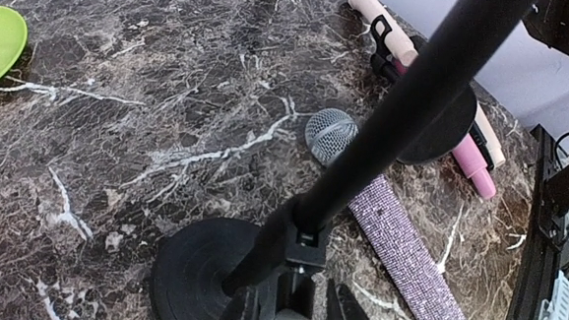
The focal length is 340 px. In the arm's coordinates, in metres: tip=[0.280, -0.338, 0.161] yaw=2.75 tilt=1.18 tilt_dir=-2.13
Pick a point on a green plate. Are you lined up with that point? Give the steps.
Green plate: pixel (1, 25)
Where the gripper would land if lowered straight down: (283, 304)
Offset right in the picture ≈ -0.291 m
Offset up in the picture ≈ 0.244 m
Picture right, in the arm's axes = (cos(yaw), sin(yaw)) = (cos(2.75), sin(2.75)) = (-0.924, 0.382)
Picture up, in the arm's axes = (-sin(yaw), cos(yaw)) = (-0.382, -0.924)
Move = offset right · picture right + offset up · picture up = -0.291 · (-0.924, 0.382) + 0.244 · (-0.382, -0.924) = (0.176, -0.337) m
Goal = tip + move = (0.280, -0.338) + (0.176, -0.337) = (0.456, -0.675) m
Length of the move = √(0.176² + (-0.337)²) = 0.380 m
Lined up (within 0.02 m)? 0.380 ≥ 0.02, so no
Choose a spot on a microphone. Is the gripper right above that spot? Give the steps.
Microphone: pixel (382, 217)
Where the gripper would land if lowered straight down: (283, 304)
Offset right in the picture ≈ 0.120 m
Offset up in the picture ≈ 0.094 m
Picture right, in the arm's axes = (cos(yaw), sin(yaw)) = (cos(2.75), sin(2.75)) = (-0.924, 0.382)
Picture up, in the arm's axes = (-sin(yaw), cos(yaw)) = (-0.382, -0.924)
Move = offset right · picture right + offset up · picture up = 0.120 · (-0.924, 0.382) + 0.094 · (-0.382, -0.924) = (-0.147, -0.041) m
Goal = tip + move = (0.280, -0.338) + (-0.147, -0.041) = (0.133, -0.379) m
Length of the move = √((-0.147)² + (-0.041)²) = 0.153 m
Lined up (within 0.02 m)? 0.153 ≥ 0.02, so no
